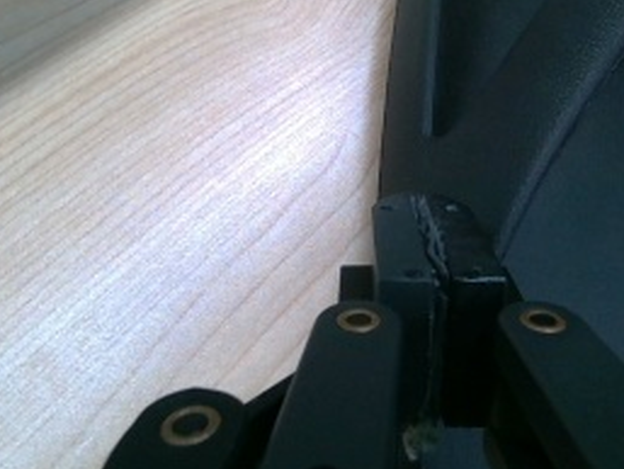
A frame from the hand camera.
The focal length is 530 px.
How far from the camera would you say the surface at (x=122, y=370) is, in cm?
approx. 12.8 cm
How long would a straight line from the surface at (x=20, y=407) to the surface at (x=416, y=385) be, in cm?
approx. 9.2 cm
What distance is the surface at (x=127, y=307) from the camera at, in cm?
approx. 13.2 cm
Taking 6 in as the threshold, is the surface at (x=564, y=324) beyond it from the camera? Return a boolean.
false
